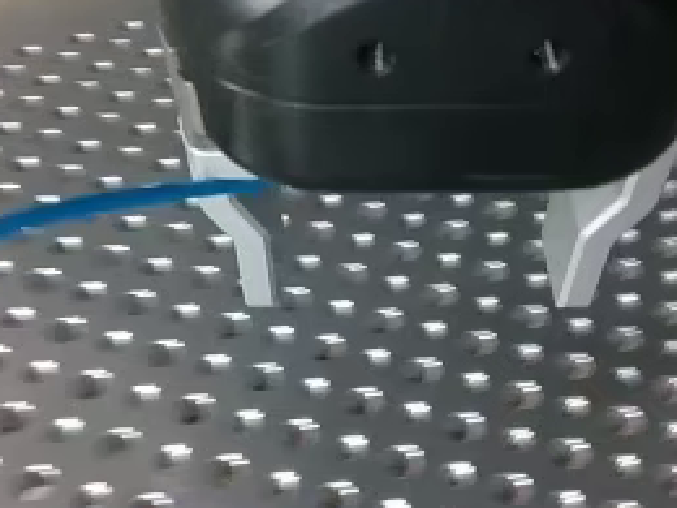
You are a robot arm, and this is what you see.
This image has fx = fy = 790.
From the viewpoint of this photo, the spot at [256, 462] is 20.0 centimetres away.
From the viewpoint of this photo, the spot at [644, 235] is 26.4 centimetres away.
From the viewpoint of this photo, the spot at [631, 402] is 22.1 centimetres away.
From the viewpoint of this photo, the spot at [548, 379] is 22.3 centimetres away.
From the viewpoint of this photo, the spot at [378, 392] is 21.6 centimetres away.
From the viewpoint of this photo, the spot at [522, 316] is 23.8 centimetres away.
